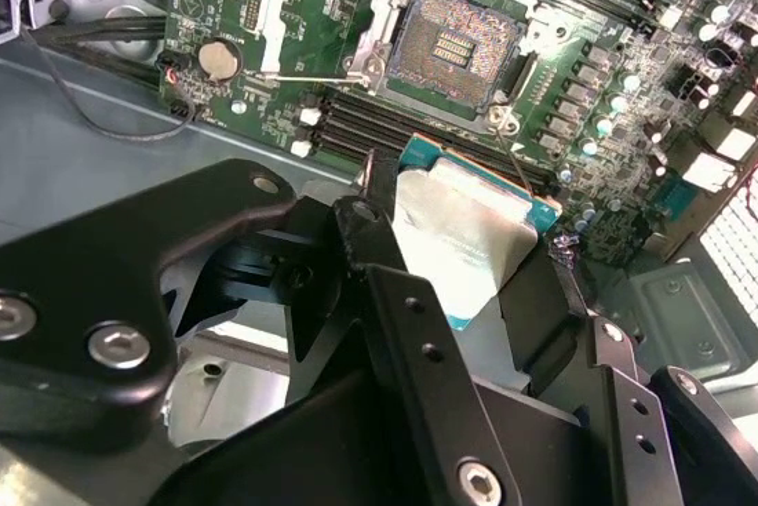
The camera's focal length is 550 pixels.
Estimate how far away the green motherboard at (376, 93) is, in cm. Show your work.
Actual size: about 30.3 cm
Edge pixels: (164, 93), (724, 93)
Size in the image = 724 - 164 = 560 px
Distance from the camera = focal length * actual size / size in the image = 550 * 30.3 / 560 = 29.8 cm
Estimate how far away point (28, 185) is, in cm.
23.3
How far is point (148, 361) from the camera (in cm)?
6.2
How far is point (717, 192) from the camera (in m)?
0.30
